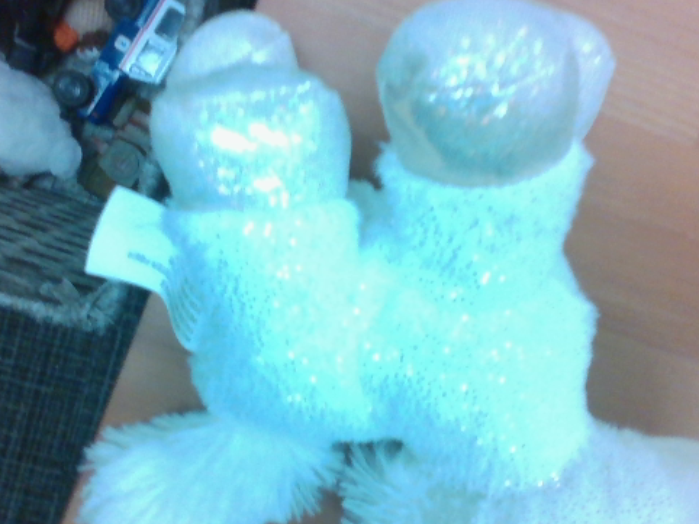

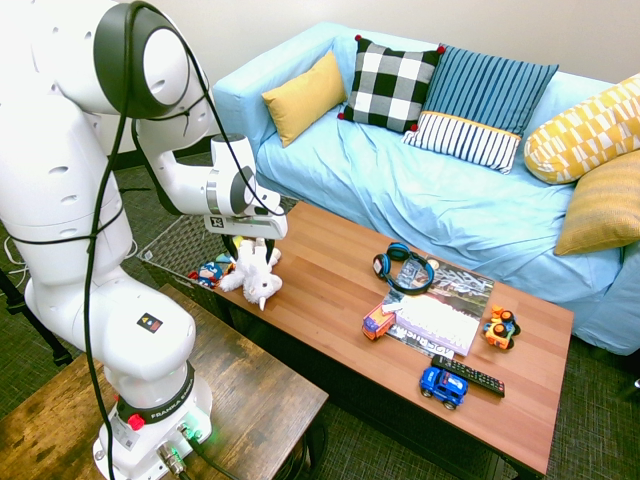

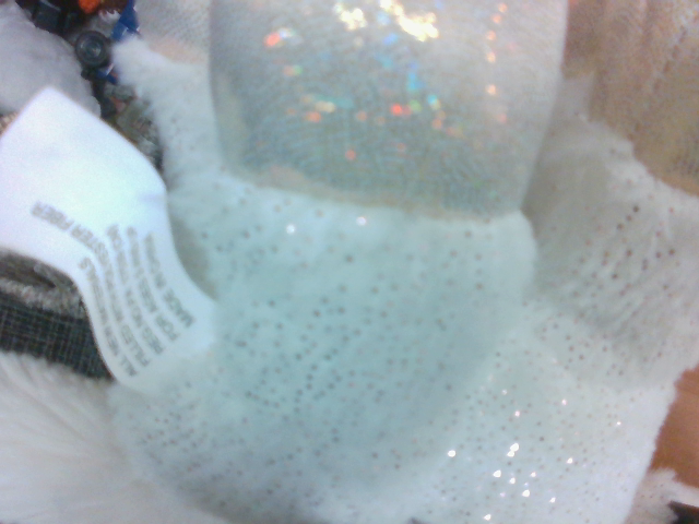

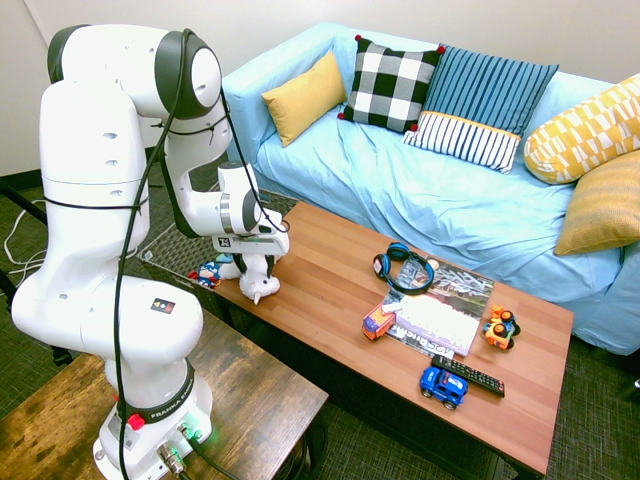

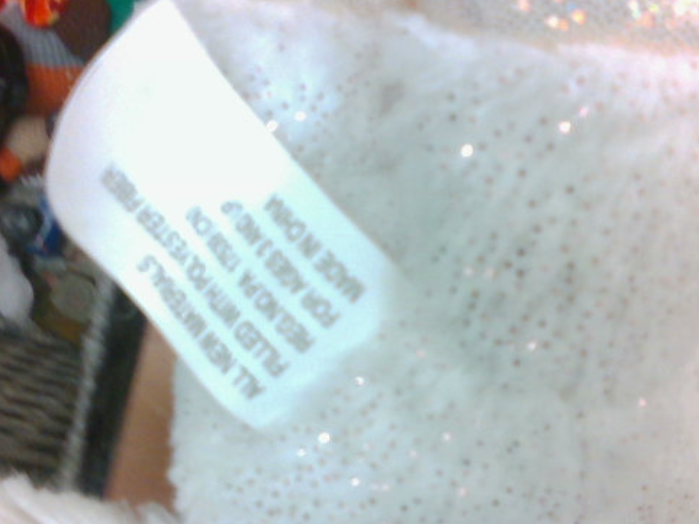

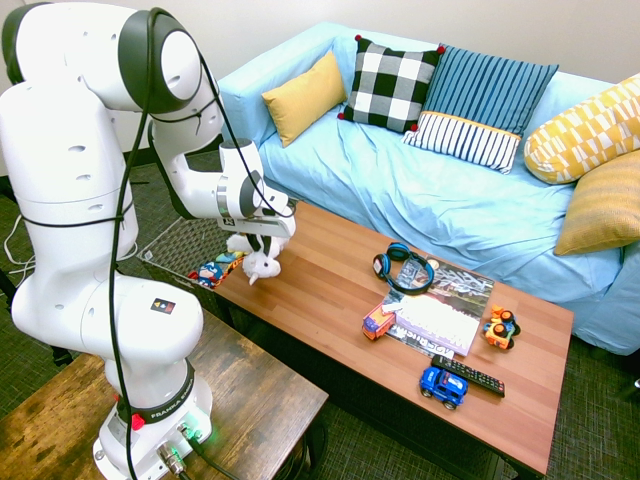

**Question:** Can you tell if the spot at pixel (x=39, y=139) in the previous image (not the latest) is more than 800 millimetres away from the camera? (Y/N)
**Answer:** N

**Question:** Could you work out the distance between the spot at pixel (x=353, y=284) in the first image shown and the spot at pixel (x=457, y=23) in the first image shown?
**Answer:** Just about 65 millimetres.

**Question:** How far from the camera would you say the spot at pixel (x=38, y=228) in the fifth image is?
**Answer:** 582 millimetres, roughly.

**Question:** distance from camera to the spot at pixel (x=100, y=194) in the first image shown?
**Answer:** The depth is 631 millimetres.

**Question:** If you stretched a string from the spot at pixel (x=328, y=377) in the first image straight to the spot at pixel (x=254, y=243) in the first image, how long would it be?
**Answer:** It comes to 38 millimetres.

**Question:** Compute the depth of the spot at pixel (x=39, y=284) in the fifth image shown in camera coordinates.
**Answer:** It's about 598 millimetres away.

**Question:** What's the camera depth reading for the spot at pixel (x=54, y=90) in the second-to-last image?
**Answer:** Depth: 562 millimetres.

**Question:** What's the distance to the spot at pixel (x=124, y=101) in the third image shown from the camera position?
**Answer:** It's about 501 millimetres away.

